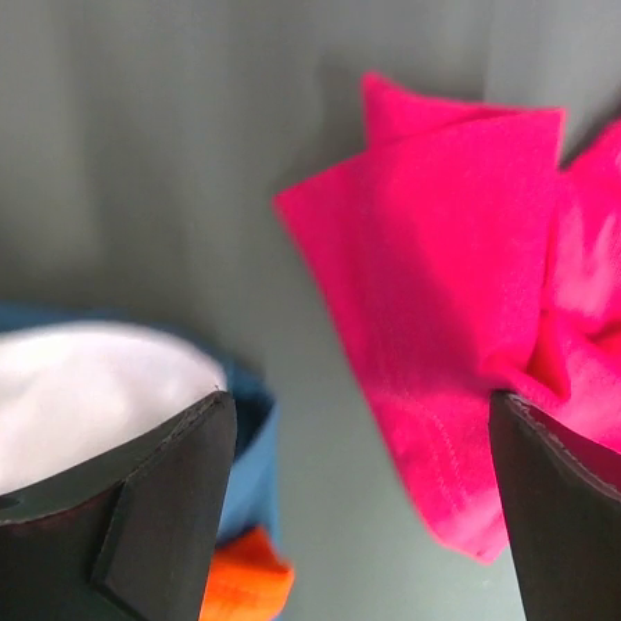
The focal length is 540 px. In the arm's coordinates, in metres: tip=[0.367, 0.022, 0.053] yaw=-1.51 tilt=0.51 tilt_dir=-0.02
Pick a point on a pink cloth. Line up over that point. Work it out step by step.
Pink cloth: pixel (616, 287)
Going straight down, the gripper lands at: (357, 363)
Gap right in the picture ≈ 0.078 m
Gap up in the picture ≈ 0.025 m
Picture right, in the arm's axes = (cos(yaw), sin(yaw)) = (cos(-1.51), sin(-1.51)) = (0.061, -0.998)
Picture up, in the arm's axes = (-sin(yaw), cos(yaw)) = (0.998, 0.061)
Move = gap right · picture right + gap up · picture up = 0.078 · (0.061, -0.998) + 0.025 · (0.998, 0.061) = (0.030, -0.076) m
Target = tip + move = (0.367, 0.022) + (0.030, -0.076) = (0.397, -0.054) m
Length of the move = √(0.030² + (-0.076)²) = 0.082 m
Lined up before the move (within 0.02 m)? 0.082 ≥ 0.02, so no
